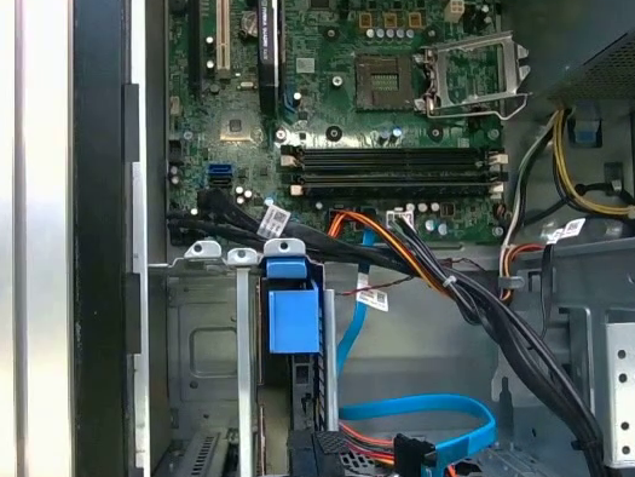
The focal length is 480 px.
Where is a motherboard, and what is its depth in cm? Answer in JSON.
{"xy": [305, 99], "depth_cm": 34.9}
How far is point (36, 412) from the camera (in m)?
0.35
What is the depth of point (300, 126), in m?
0.35
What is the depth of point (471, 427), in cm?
36.2
